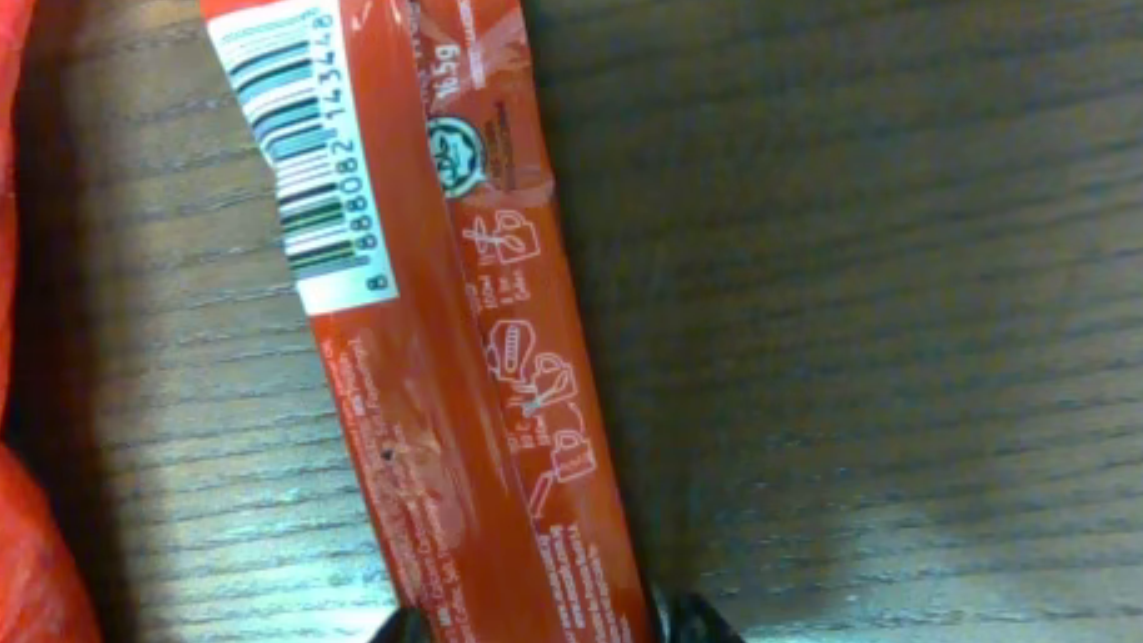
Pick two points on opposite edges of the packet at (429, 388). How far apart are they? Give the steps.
Actual size ≈ 2.9 cm
Opposite edges: (339, 415), (582, 345)
Apparent size = sqrt((582 - 339)^2 + (415 - 345)^2) = 253 px
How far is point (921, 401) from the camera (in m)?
0.089
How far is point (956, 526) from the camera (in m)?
0.091
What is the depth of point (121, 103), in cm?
9.5
